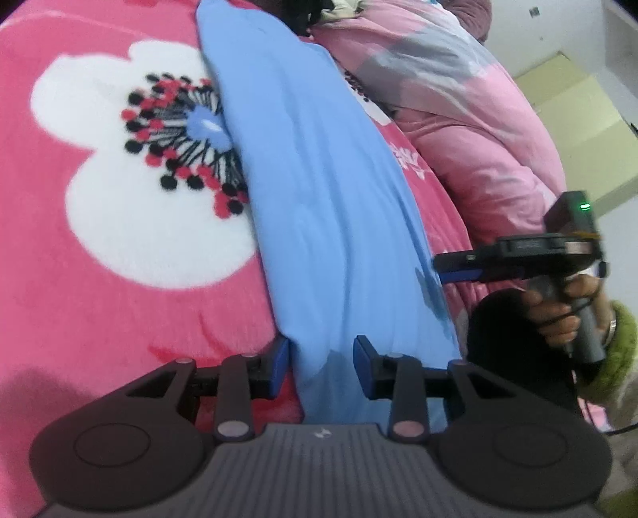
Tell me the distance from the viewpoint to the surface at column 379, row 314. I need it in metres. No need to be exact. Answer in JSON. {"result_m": 0.21}
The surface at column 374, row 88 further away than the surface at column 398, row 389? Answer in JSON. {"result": true}
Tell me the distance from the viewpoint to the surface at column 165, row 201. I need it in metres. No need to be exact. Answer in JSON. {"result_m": 0.14}
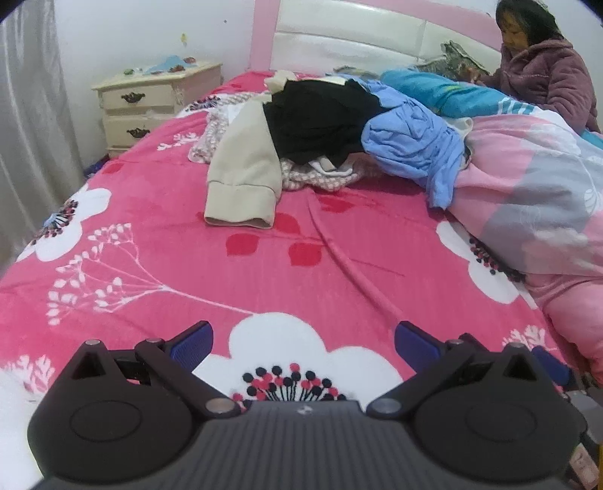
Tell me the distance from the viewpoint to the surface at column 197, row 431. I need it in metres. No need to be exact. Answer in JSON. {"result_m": 0.05}
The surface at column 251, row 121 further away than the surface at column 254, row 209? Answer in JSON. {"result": true}
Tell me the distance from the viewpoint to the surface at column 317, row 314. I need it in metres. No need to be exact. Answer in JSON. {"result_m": 0.32}
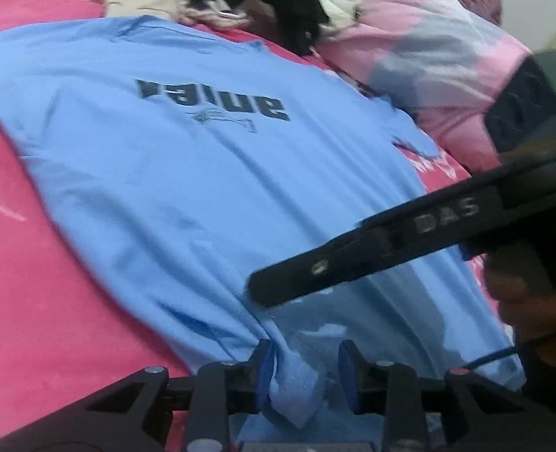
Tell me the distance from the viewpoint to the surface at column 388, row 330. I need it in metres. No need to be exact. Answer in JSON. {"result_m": 0.23}
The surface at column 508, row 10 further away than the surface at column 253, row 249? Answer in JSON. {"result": true}
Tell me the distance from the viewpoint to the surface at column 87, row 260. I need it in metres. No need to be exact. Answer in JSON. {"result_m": 0.17}
